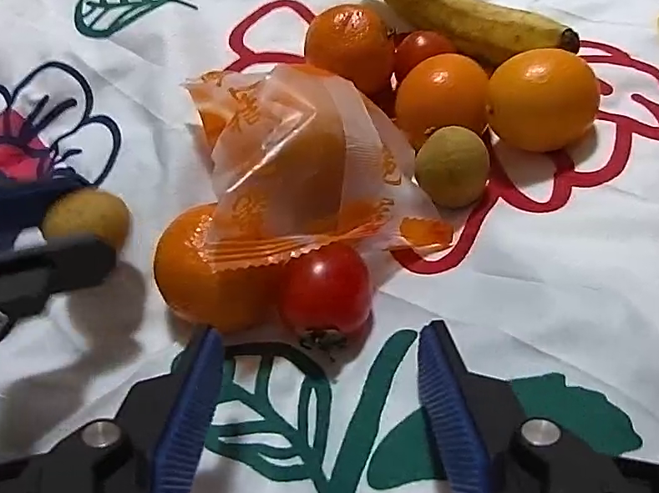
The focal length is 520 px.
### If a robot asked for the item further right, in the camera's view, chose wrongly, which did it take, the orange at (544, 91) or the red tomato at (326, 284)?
the red tomato

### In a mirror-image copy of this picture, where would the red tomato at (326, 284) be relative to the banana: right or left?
right

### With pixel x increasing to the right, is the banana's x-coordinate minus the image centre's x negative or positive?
positive

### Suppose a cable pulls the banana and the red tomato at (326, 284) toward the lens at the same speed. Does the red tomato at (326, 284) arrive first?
yes

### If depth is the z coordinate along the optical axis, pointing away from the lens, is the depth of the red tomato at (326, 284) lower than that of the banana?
yes

